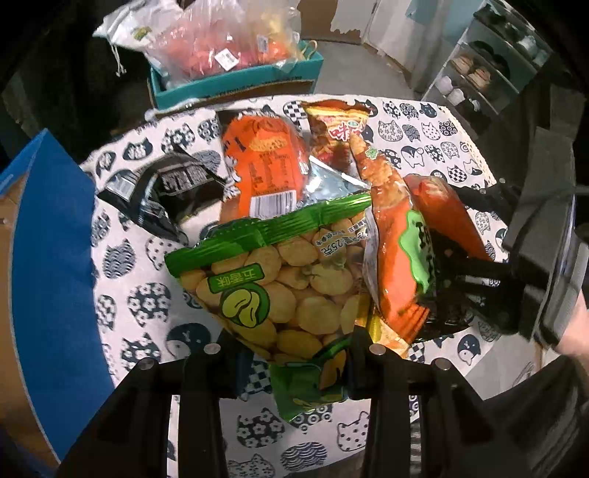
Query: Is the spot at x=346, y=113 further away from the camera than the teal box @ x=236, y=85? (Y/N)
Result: N
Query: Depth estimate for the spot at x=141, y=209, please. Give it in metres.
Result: 0.147 metres
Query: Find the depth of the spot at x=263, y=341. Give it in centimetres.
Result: 7.4 centimetres
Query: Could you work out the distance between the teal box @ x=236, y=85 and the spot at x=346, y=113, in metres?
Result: 0.266 metres
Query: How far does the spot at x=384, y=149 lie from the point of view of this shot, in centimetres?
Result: 27.3 centimetres
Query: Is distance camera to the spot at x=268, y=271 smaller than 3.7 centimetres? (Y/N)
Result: N
